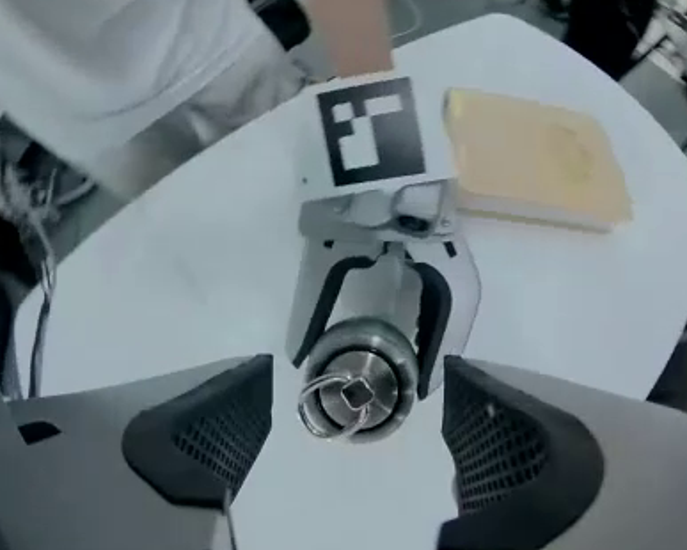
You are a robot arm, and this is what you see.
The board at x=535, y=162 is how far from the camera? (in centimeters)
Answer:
It's roughly 23.0 centimeters from the lens.
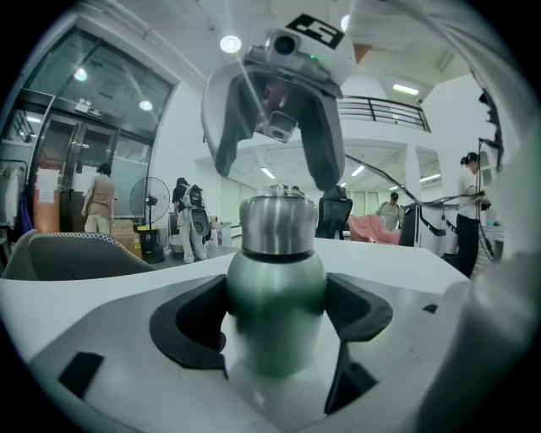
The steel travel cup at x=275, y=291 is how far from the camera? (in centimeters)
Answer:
It's roughly 7.1 centimeters from the lens.
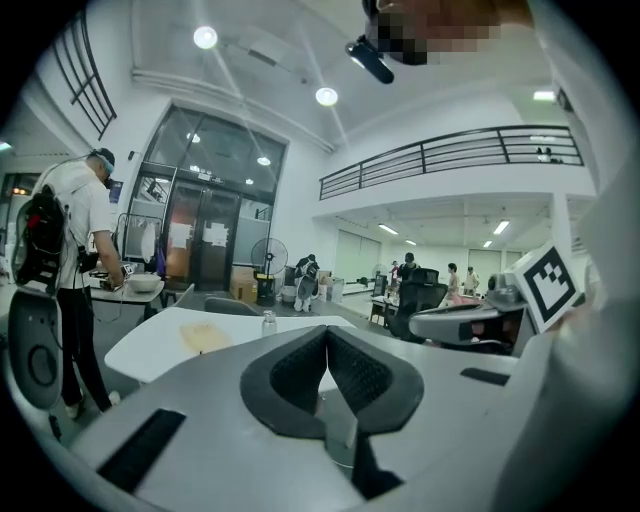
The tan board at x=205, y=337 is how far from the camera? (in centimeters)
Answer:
It's roughly 54.3 centimeters from the lens.
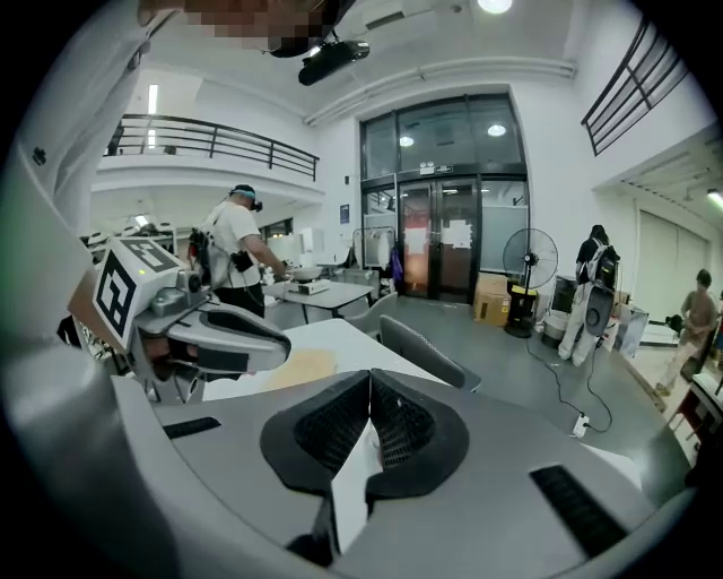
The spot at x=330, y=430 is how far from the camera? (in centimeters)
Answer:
It's roughly 6.6 centimeters from the lens.
